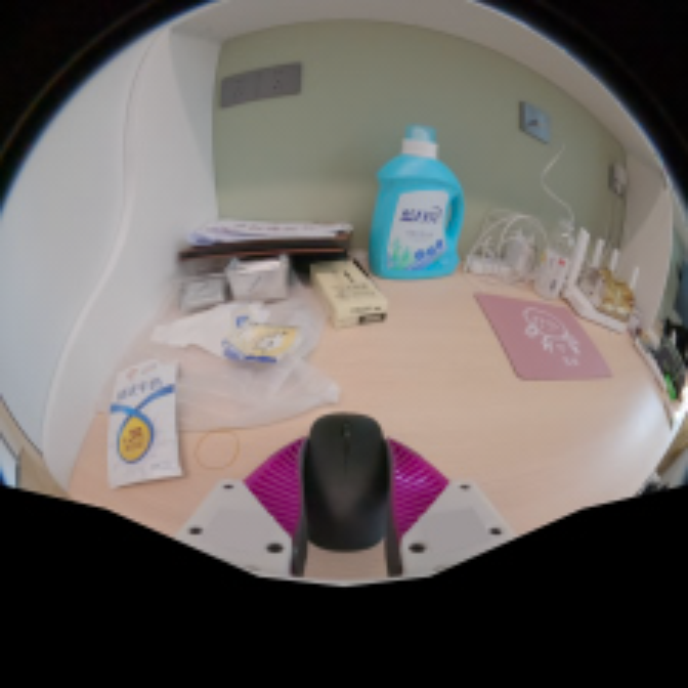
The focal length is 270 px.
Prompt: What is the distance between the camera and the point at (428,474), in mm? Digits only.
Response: 109

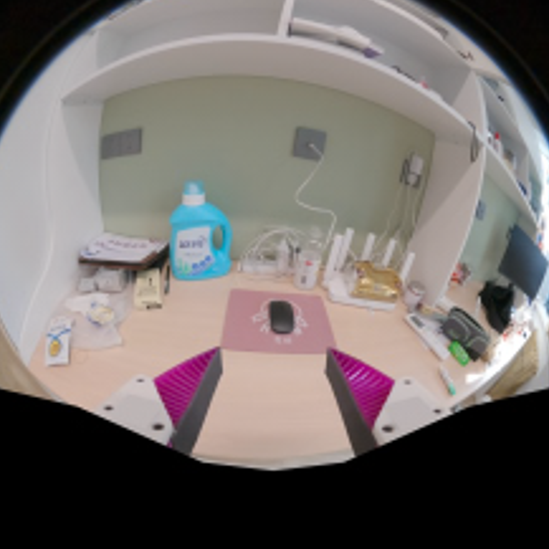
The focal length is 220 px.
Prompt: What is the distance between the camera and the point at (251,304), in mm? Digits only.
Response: 570

